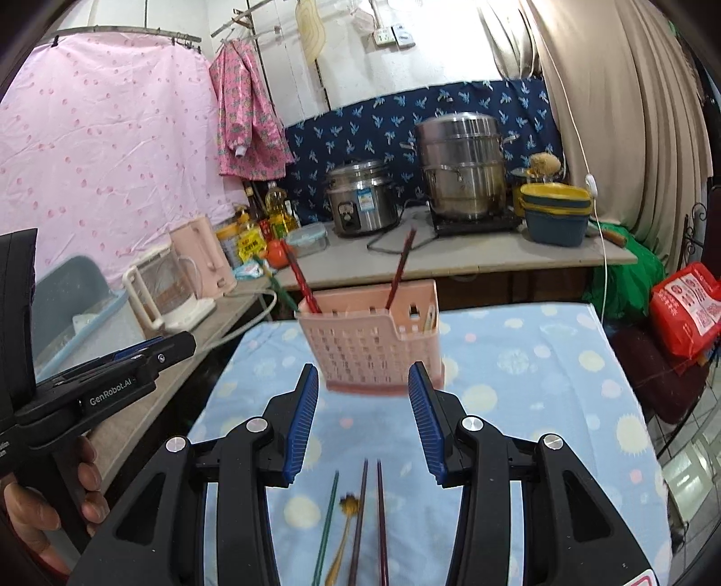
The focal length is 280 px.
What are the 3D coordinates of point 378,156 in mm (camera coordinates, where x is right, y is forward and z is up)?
(66, 1071, 621)

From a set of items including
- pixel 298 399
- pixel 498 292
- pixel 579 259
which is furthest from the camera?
pixel 498 292

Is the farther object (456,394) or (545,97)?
(545,97)

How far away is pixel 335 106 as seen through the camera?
1.061 meters

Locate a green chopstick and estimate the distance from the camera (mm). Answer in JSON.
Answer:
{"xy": [326, 528], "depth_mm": 234}

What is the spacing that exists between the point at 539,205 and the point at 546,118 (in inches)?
21.48

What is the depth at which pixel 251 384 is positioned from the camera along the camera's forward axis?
0.487 meters

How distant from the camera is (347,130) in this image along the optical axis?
102.5cm

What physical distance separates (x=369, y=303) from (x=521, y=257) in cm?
46.2

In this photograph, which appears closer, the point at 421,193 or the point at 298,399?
the point at 298,399

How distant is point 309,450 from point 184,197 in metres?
1.018

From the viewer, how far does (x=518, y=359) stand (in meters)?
0.383

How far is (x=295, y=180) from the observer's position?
1.221 metres

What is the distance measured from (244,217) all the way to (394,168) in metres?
0.647

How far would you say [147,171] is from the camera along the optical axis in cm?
66.9

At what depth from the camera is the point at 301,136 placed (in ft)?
3.539

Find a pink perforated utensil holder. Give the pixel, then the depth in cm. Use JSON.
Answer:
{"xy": [371, 345], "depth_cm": 35.5}

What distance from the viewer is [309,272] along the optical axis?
0.813m

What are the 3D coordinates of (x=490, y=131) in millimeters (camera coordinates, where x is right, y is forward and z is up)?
(367, 633, 494)
